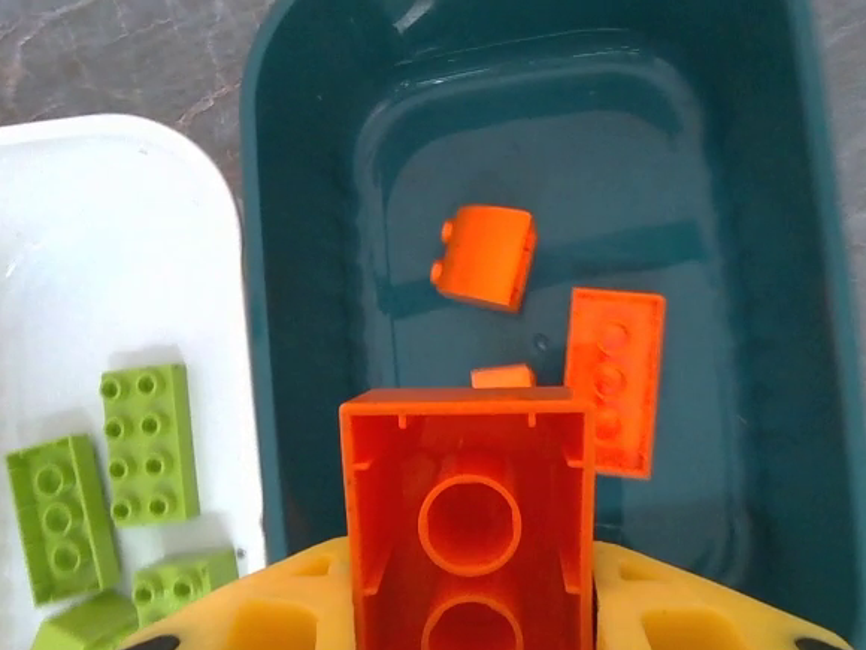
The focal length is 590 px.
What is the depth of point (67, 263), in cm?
24.9
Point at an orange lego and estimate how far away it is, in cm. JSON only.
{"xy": [512, 571], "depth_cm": 8.4}
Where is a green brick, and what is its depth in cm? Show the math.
Position in the image: (54, 481)
Endpoints: (47, 444), (78, 593)
Span in pixels = √((78 - 47)² + (593 - 444)²) = 152 px
True span ≈ 6.2 cm
Depth = focal length × true span / span in pixels = 590 × 6.2 / 152 = 24.1 cm
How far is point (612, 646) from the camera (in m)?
0.061
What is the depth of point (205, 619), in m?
0.066
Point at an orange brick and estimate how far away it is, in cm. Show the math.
Position in the image: (483, 269)
Endpoints: (472, 302), (496, 206)
Span in pixels = √((496 - 472)² + (302 - 206)²) = 99 px
True span ≈ 3.4 cm
Depth = focal length × true span / span in pixels = 590 × 3.4 / 99 = 20.3 cm
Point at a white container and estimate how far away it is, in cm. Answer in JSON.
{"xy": [121, 239], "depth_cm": 24.6}
